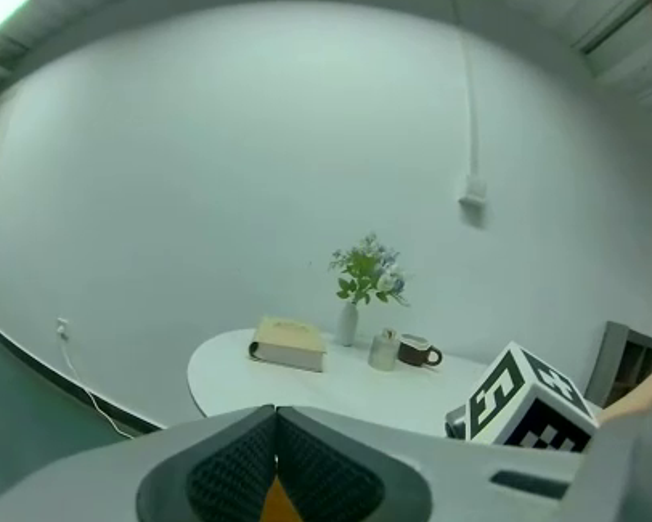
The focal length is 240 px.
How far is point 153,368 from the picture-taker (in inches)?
31.47

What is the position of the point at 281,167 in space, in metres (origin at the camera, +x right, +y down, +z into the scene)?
(-0.146, -0.333, 0.833)

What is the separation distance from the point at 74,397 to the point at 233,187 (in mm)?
1459

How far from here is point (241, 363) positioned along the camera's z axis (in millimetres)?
421

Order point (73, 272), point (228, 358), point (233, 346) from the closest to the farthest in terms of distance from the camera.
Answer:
1. point (228, 358)
2. point (233, 346)
3. point (73, 272)

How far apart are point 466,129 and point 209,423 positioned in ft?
3.757

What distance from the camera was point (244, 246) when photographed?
0.822 meters

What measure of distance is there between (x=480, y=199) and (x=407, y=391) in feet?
2.297

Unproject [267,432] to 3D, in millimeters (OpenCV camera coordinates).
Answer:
(-22, 72, 84)

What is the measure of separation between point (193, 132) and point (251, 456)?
107.4 cm

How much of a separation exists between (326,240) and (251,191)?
317 mm

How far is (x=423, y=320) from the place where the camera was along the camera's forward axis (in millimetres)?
844

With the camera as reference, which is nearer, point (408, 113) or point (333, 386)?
point (333, 386)

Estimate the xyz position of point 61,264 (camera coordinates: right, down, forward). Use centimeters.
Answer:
(-131.0, -2.8, 78.1)

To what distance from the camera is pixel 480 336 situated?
0.851 metres

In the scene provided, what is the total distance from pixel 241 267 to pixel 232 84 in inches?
29.60

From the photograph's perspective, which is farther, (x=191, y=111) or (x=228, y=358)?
(x=191, y=111)

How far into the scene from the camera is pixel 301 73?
0.847m

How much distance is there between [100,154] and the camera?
802mm

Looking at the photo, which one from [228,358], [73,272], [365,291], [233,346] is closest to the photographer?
[228,358]

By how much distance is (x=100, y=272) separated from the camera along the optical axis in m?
0.792

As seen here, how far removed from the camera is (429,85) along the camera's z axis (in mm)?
867

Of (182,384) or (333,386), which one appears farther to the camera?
(182,384)
